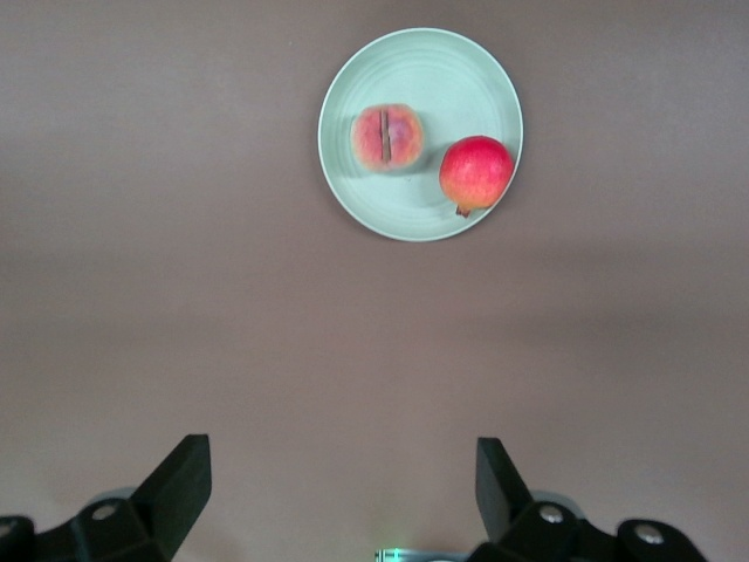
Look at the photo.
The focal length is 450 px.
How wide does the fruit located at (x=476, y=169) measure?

7.7 centimetres

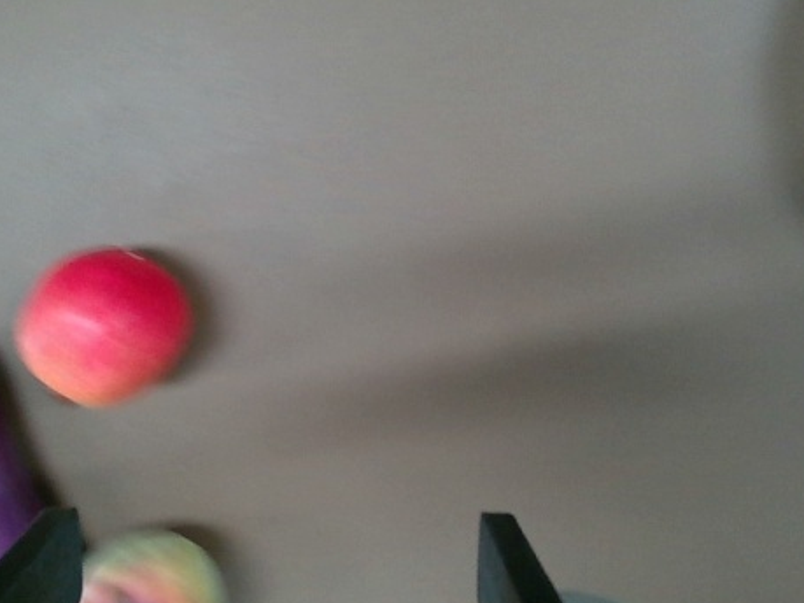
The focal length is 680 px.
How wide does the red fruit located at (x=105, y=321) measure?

7.6 centimetres

